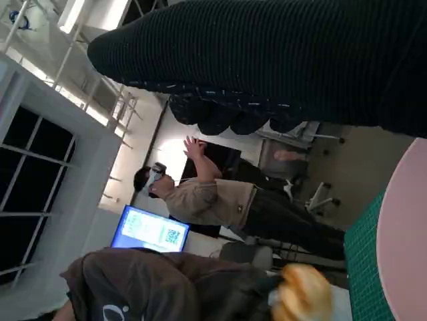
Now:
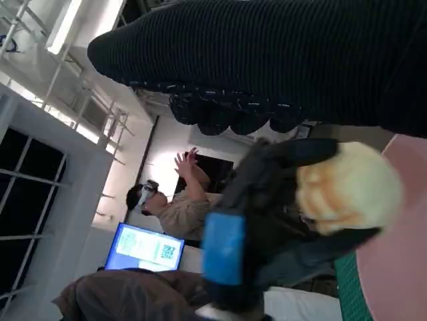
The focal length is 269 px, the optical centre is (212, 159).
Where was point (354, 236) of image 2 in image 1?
moved
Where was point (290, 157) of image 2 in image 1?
moved
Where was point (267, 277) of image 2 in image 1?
moved
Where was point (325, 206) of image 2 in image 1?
moved
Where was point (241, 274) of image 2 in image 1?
moved
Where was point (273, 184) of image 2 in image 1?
moved
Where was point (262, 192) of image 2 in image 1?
moved
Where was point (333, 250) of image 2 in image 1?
moved
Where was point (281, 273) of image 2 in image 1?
moved
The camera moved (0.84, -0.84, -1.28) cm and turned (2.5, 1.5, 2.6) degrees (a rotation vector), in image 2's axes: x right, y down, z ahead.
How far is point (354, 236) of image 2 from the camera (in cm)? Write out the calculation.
Match in image 1: it moved, so can't triangulate
Estimated depth ≈ 15.4 cm
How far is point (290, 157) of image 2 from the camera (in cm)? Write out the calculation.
Match in image 1: it moved, so can't triangulate
Estimated depth ≈ 16.6 cm
